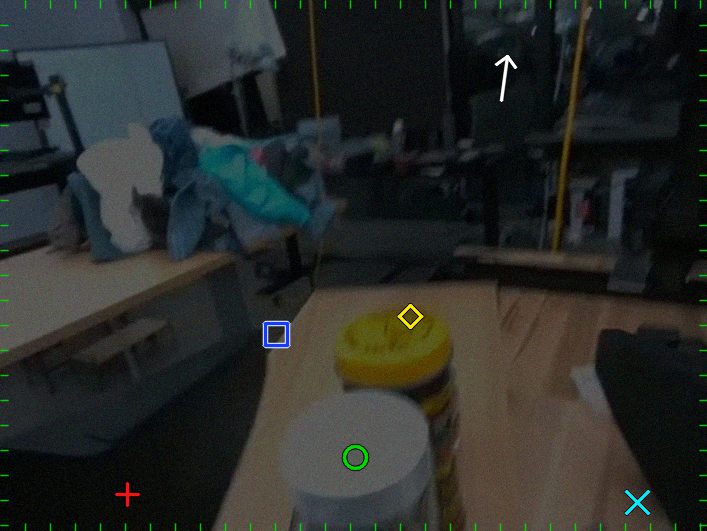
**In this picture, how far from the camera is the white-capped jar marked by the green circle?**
13.9 cm.

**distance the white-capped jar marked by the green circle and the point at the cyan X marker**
39.8 cm.

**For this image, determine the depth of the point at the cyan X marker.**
40.3 cm.

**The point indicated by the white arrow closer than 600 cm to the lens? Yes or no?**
Yes.

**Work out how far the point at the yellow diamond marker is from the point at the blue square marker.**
250.8 cm.

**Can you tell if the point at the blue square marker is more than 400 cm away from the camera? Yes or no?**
No.

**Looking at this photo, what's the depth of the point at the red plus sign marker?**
6.4 cm.

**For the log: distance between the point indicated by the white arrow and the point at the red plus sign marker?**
380.9 cm.

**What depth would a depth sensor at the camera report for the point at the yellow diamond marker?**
21.3 cm.

